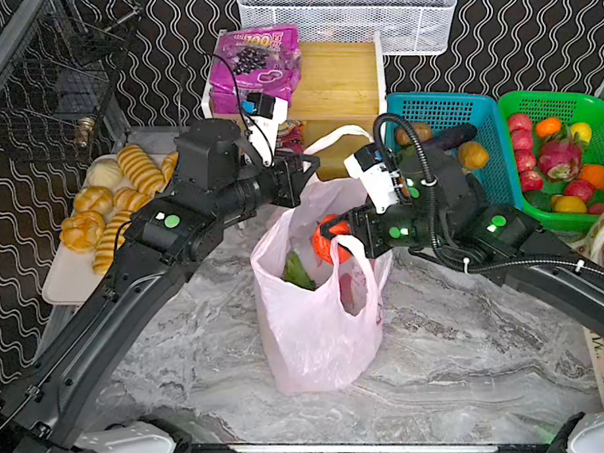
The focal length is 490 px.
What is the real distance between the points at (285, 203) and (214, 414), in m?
0.428
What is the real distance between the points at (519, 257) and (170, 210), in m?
0.374
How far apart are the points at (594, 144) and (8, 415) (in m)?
1.198
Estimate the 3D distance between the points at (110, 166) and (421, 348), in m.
0.774
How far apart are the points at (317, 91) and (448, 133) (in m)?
0.483
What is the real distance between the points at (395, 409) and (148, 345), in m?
0.454
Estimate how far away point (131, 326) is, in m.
0.466
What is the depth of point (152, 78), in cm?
115.6
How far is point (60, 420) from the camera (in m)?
0.403
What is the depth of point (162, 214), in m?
0.519
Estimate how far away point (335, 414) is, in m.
0.820
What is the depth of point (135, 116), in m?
1.239
